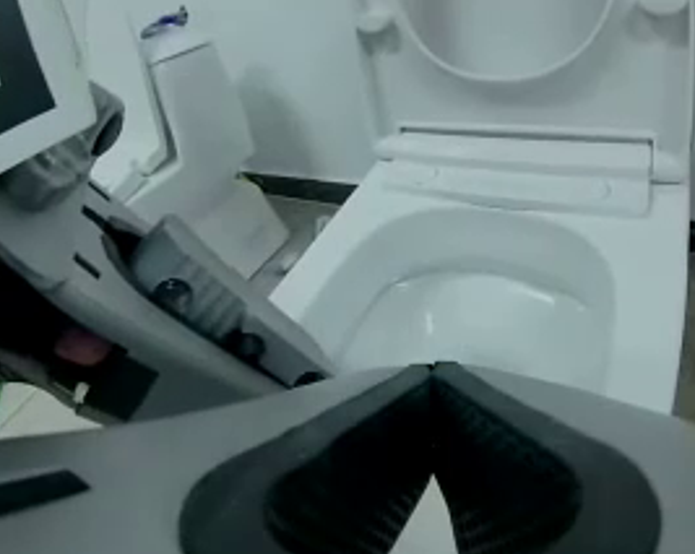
### Measure the straight-line distance from the point at [446, 391] to the point at [274, 263].
Options: 1.684m | 1.108m | 0.729m
1.108m

### Where along the depth axis is the point at [274, 263], counting from the camera?
Options: 1.179m | 1.867m | 4.679m | 2.955m
1.179m

### Please tell me the depth of the point at [446, 128] as seen from the camera.
Options: 0.431m | 0.924m
0.431m

### Guess how far the point at [79, 154] is from the lens.
Options: 0.114m | 0.079m
0.114m

### camera-to-point at [160, 287] minus camera-to-point at [446, 391]?
Options: 0.054m | 0.015m | 0.104m | 0.028m
0.028m

